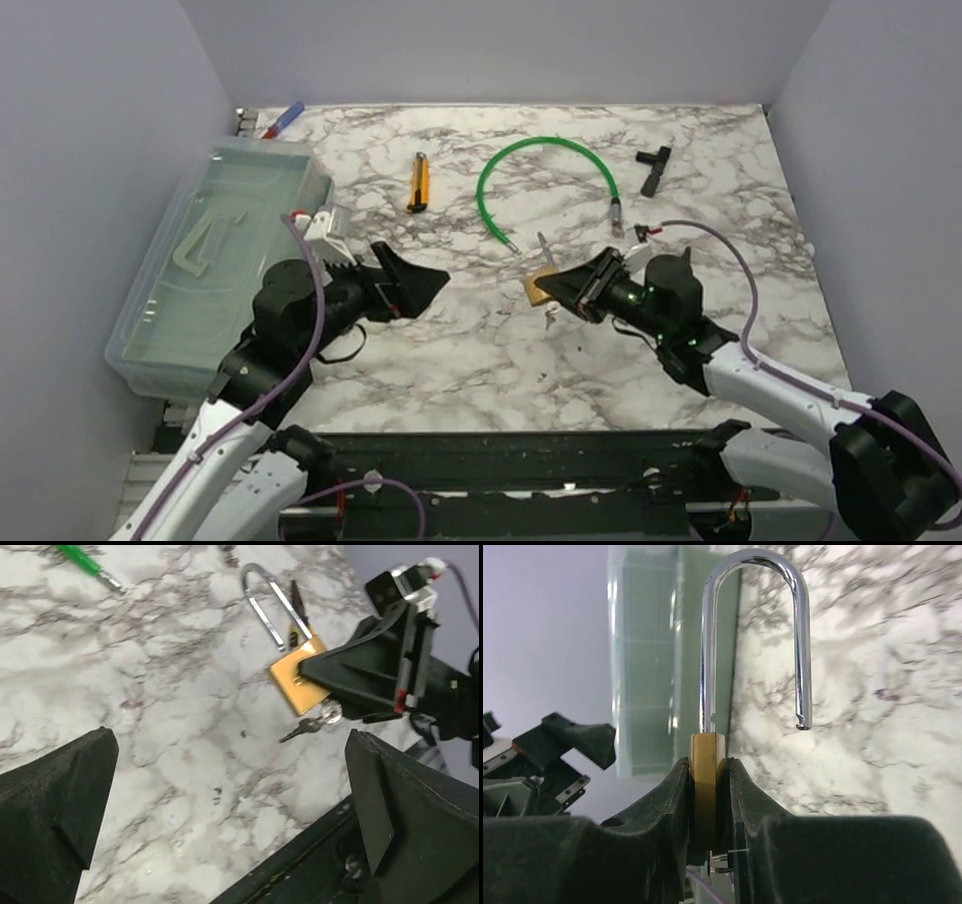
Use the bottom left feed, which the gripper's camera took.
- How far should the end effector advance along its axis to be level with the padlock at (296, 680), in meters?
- The padlock at (296, 680): 0.125 meters.
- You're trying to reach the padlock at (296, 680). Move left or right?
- Hmm, right.
